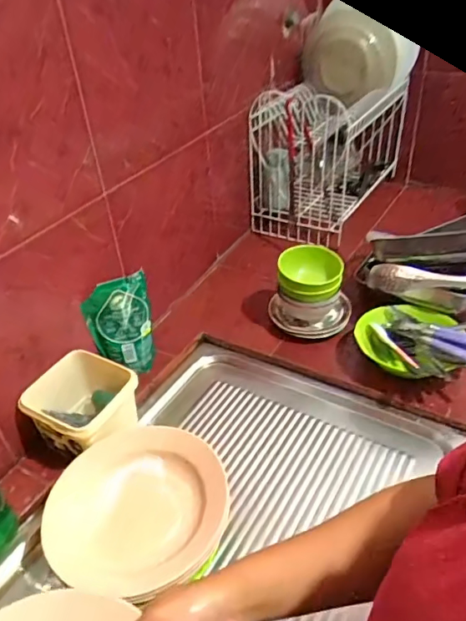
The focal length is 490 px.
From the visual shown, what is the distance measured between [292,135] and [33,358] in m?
0.717

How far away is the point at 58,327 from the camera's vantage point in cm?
71.5

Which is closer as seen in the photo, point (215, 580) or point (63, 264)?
point (215, 580)

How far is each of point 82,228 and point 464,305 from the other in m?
0.620

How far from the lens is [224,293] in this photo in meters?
1.051

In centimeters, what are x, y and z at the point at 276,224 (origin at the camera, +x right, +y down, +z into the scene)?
(10.0, -20.1, 114.4)

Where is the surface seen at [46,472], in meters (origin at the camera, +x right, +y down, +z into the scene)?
(-0.264, 0.229, 0.696)

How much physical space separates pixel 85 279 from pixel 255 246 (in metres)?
0.461

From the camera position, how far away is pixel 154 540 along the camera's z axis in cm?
58.8

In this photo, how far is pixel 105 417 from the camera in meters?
0.668

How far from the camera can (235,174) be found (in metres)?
1.087

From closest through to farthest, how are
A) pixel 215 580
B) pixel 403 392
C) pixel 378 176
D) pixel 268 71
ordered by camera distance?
pixel 215 580
pixel 403 392
pixel 268 71
pixel 378 176

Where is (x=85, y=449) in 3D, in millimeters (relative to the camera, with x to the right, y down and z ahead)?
(-196, 185, 654)

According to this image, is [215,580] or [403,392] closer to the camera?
[215,580]

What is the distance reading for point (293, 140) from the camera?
3.536 ft

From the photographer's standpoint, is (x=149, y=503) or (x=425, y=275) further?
(x=425, y=275)

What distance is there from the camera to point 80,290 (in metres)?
0.733

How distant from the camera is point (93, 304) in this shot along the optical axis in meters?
0.749

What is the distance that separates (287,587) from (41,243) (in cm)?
49.1

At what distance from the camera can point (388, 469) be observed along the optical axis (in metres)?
0.712

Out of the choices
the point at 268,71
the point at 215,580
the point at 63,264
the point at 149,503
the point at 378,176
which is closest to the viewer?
the point at 215,580

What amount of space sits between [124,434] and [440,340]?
0.489 meters

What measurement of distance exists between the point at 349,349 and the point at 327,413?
4.87 inches
